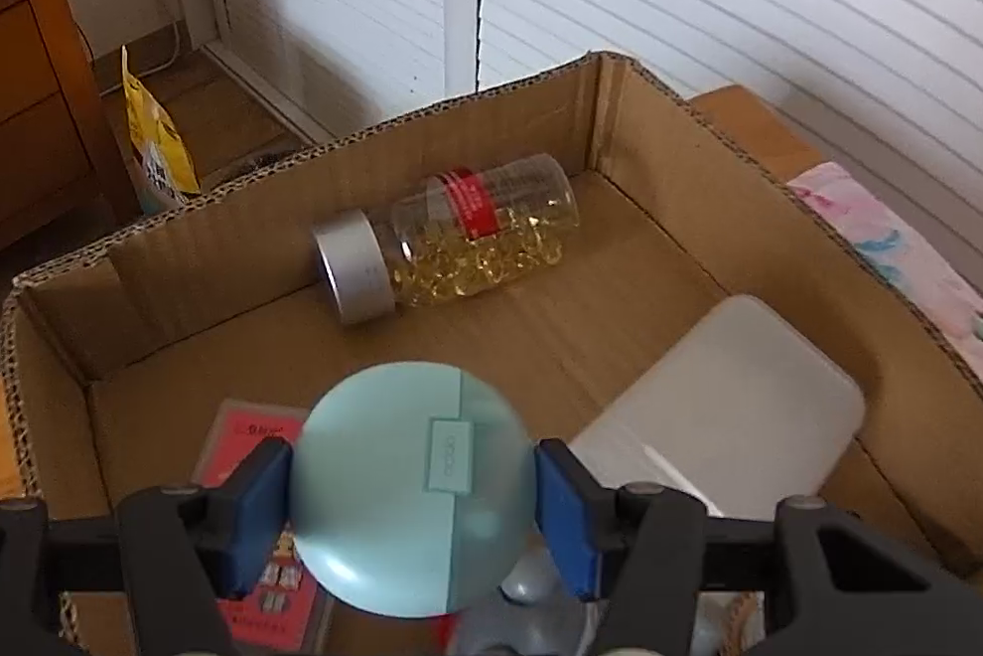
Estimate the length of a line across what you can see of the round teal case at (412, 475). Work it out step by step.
True size ≈ 5.0 cm
Opposite edges: (412, 362), (412, 616)
Size in pixels = 616 - 362 = 254 px
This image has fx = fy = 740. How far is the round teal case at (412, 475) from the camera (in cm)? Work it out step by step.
Distance = focal length * true size / size in pixels = 740 * 5.0 / 254 = 14.6 cm
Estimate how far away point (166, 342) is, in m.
0.274
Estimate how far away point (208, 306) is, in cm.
27.4
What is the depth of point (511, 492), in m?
0.134
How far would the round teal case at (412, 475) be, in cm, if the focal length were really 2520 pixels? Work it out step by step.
Distance = focal length * true size / size in pixels = 2520 * 5.0 / 254 = 49.6 cm
